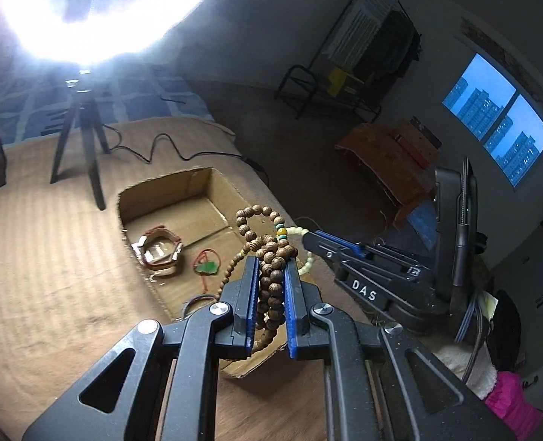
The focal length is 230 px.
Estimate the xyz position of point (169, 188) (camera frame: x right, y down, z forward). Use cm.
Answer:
(-15.2, -4.5, 31.8)

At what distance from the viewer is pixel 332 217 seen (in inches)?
43.55

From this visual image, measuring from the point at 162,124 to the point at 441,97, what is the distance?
121.12 inches

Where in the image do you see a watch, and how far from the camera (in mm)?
(161, 250), 288 mm

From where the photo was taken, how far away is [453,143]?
212.3 centimetres

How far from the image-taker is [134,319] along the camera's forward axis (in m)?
0.224

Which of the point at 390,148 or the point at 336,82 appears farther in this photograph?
the point at 336,82

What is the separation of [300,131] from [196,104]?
110.9cm

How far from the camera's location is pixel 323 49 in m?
1.362

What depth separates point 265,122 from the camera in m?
1.435

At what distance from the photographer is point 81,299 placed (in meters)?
0.200

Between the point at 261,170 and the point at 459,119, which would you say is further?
the point at 459,119

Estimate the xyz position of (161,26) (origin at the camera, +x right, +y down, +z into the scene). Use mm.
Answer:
(-125, -218, 170)

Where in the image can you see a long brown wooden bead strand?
(271, 268)

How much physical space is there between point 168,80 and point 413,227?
5.711 feet

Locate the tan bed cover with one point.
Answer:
[43,268]

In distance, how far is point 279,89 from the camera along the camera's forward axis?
1730 mm

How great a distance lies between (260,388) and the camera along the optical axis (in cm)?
23.7

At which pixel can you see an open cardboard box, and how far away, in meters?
[178, 190], 0.334 meters

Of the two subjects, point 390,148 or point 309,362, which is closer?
point 309,362

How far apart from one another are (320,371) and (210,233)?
26.7 cm
